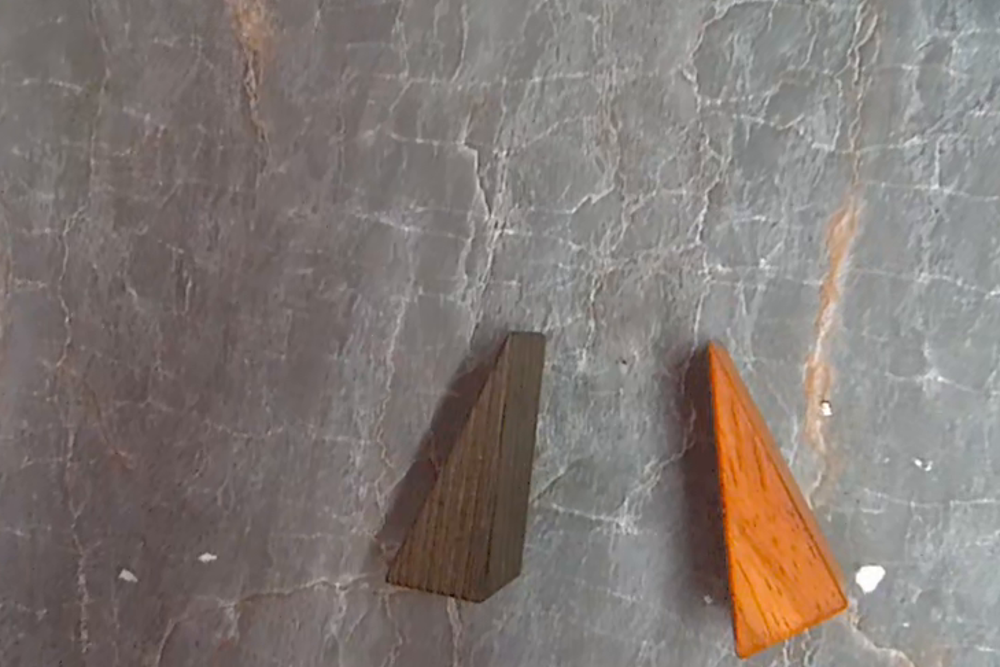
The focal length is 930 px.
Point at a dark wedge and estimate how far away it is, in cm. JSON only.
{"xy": [471, 481], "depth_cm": 21.4}
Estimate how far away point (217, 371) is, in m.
0.266
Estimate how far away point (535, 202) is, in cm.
23.7
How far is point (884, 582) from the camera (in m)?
0.217
